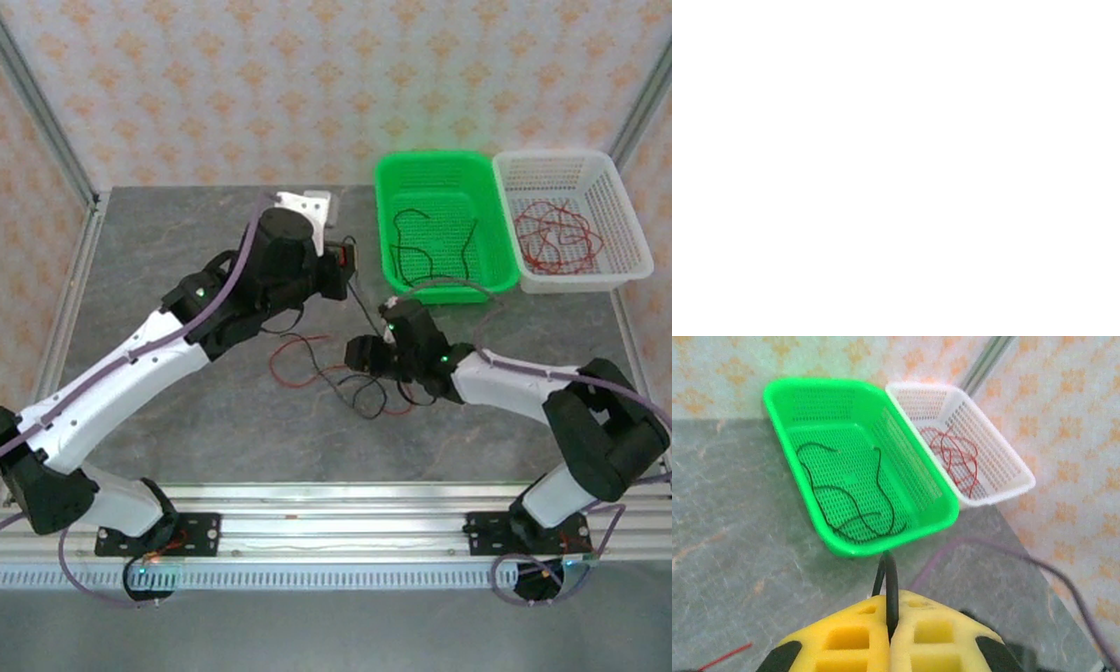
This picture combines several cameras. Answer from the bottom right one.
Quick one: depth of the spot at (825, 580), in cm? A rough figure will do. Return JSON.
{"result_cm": 43}
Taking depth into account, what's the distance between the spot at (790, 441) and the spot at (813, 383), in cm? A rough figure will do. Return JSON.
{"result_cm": 12}
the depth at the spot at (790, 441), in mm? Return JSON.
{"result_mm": 549}
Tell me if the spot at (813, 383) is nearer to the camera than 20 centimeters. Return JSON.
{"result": false}
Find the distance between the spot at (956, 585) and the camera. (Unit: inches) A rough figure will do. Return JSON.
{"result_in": 20}
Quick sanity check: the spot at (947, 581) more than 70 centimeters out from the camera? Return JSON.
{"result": false}
